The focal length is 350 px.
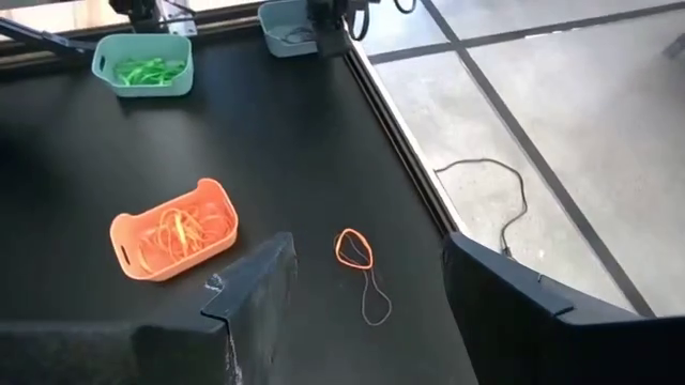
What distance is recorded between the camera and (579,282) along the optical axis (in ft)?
4.896

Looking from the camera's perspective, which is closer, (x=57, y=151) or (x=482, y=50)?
(x=57, y=151)

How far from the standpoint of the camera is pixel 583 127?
190.0 cm

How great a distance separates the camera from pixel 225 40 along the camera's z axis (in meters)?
0.733

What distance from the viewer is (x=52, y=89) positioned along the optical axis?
24.69 inches

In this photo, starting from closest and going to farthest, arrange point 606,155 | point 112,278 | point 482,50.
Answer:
point 112,278 → point 606,155 → point 482,50

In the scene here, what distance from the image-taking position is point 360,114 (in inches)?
26.84

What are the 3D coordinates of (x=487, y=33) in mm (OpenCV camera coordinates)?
(913, -994, 2153)

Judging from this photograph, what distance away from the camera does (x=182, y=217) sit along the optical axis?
20.39 inches

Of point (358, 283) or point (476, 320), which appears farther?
point (358, 283)

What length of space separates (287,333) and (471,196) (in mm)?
1327

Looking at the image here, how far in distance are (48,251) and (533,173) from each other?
73.17 inches

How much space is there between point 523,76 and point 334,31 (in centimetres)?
176.4

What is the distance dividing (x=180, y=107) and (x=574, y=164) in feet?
6.209

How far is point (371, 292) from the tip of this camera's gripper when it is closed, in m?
0.444

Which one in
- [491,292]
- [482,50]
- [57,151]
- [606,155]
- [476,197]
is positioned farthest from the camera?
[482,50]

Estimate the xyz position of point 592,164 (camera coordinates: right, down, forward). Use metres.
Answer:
(1.315, -0.148, 1.799)

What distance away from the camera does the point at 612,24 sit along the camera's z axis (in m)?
2.345

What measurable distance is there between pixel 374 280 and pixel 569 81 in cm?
215.3

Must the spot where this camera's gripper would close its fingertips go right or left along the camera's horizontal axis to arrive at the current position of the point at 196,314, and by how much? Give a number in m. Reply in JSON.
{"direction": "left", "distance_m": 0.035}

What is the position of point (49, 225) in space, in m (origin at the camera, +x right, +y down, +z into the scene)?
(-0.441, 0.050, 0.518)

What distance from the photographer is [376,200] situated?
1.974 ft

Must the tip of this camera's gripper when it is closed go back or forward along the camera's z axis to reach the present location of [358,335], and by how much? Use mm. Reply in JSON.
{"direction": "forward", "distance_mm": 392}

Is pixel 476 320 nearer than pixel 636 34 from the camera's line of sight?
Yes

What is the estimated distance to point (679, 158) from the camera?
188.2 cm

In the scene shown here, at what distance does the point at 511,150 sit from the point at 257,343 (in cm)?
193.2

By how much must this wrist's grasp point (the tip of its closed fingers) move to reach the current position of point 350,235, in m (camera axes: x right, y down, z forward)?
(0.004, 0.053, 0.458)
